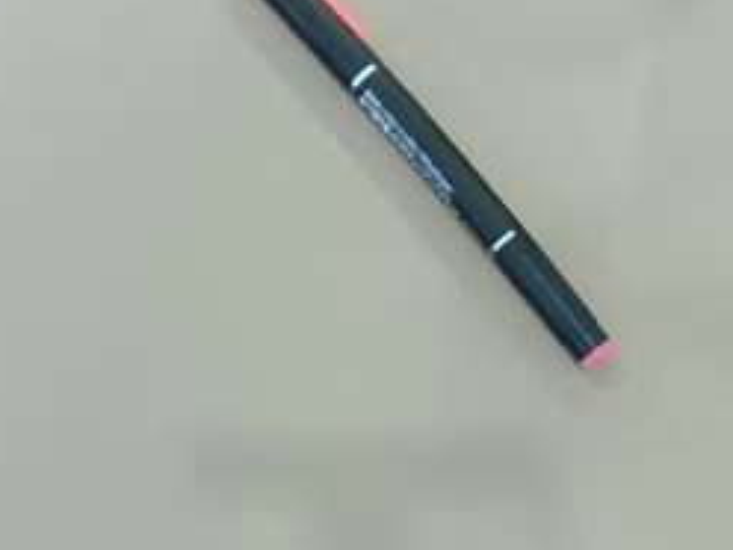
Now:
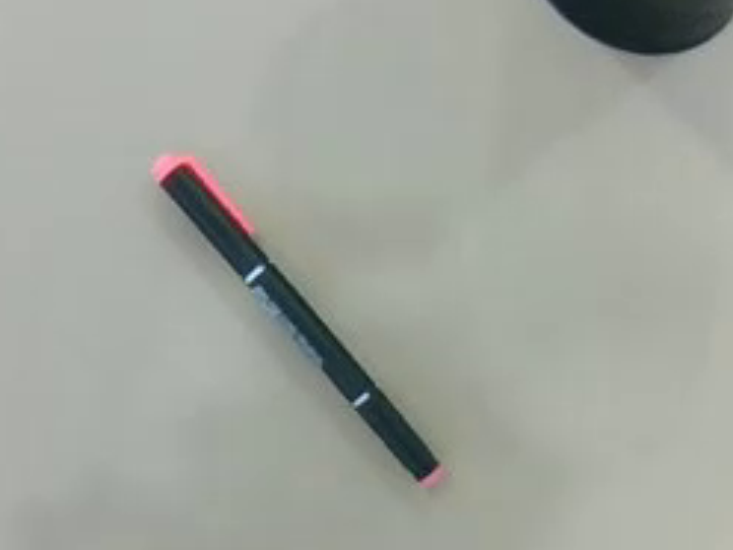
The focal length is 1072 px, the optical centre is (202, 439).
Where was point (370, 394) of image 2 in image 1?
[514, 236]
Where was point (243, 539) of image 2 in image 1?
[331, 430]
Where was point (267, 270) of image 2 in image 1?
[378, 71]
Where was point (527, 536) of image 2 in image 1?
[720, 447]
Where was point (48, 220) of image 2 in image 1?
[104, 20]
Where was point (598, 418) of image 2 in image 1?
out of view
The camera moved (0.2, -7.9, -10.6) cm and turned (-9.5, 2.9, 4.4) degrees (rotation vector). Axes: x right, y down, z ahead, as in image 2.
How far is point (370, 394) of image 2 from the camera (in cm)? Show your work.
Same point in image 1: (514, 236)
Lens distortion: too large to triangulate
Depth by eye ~ 33.7 cm
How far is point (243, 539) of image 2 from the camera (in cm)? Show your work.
Same point in image 1: (331, 430)
Lens distortion: small
Corrected for the turn = (331, 430) rotated by (9.5, -2.9, -4.4) degrees = (270, 243)
Disparity in y = 243 - 539 = -296 px
Pixels from centre = 243 - 439 = -196 px
Depth = (focal length * move down - pixels from centre * move ahead) / disparity = (1072 * (-7.9) - (-196) * (-10.6)) / (-296) = (-8468.8 - 2077.6) / (-296) = -10546.4 / (-296) = 35.6 cm
